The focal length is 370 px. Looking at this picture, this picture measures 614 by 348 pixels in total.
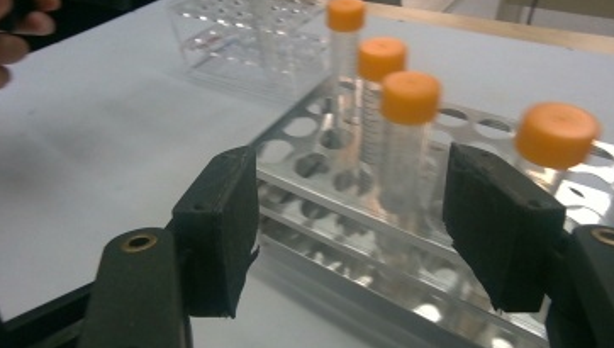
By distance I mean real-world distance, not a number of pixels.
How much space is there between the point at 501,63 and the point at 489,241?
1.201ft

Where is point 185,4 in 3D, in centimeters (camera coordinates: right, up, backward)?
(-12.5, 17.6, -38.8)

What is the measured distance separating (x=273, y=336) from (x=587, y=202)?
16.4 centimetres

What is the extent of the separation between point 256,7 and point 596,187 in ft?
0.941

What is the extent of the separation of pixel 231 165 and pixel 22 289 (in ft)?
0.738

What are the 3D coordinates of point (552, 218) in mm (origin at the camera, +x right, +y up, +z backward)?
(50, -9, -72)

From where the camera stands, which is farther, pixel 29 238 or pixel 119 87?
pixel 119 87

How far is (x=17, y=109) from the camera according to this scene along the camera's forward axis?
396 millimetres

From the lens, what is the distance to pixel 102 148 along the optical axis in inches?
13.18

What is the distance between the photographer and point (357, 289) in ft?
0.677

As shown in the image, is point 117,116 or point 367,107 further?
point 117,116

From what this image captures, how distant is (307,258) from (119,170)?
0.617ft

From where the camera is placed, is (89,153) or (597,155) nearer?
(597,155)

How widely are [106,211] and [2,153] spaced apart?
0.147 m

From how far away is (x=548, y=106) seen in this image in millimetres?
109

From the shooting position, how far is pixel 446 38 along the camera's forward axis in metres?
0.438

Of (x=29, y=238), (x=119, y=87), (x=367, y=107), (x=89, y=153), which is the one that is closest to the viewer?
(x=367, y=107)

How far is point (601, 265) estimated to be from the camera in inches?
2.38

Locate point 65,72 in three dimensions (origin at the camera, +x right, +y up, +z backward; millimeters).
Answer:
(-288, 121, -451)

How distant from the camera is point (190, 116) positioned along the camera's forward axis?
0.361 m

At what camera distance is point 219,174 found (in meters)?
0.090

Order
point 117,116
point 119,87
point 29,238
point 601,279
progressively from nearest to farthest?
point 601,279
point 29,238
point 117,116
point 119,87

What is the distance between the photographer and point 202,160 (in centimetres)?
31.0
